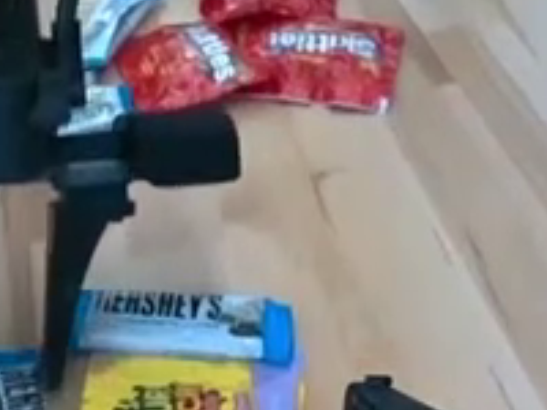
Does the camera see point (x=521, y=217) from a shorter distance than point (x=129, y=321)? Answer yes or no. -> no
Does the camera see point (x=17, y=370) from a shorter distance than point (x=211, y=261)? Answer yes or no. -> yes
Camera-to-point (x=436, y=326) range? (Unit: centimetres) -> 35.9 cm
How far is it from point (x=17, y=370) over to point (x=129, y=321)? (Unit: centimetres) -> 4.8 cm
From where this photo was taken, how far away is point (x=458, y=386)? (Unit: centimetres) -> 33.9 cm
